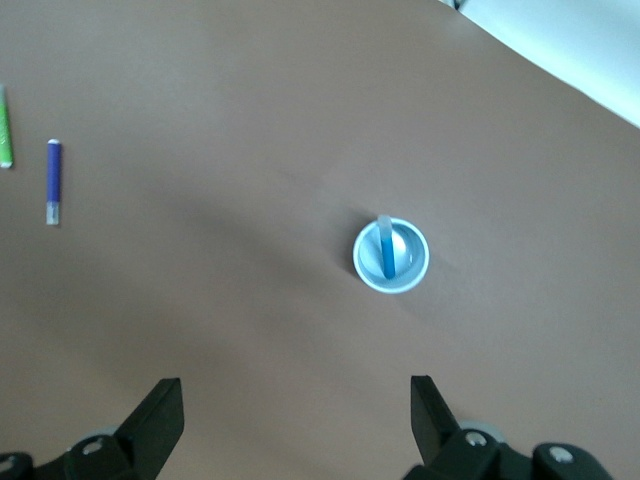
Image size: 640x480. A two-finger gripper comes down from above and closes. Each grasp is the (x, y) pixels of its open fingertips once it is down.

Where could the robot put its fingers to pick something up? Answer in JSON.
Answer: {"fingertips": [[375, 212], [432, 255]]}

